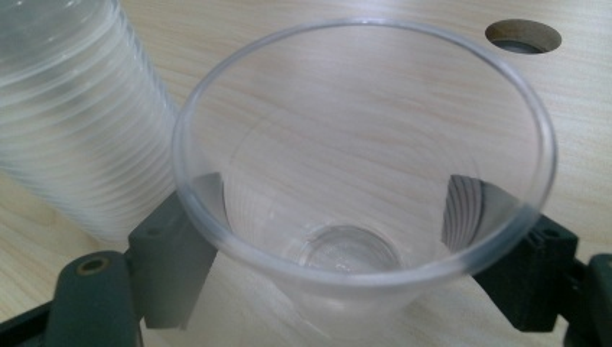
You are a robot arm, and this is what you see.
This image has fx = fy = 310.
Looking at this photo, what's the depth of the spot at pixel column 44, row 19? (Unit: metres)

0.087 metres

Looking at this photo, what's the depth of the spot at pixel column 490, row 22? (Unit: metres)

0.248 metres

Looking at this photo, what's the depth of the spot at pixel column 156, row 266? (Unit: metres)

0.068 metres

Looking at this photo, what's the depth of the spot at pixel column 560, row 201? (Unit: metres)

0.146 metres

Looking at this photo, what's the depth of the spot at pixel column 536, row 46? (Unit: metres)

0.242 metres

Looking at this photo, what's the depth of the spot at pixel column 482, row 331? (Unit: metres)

0.116 metres

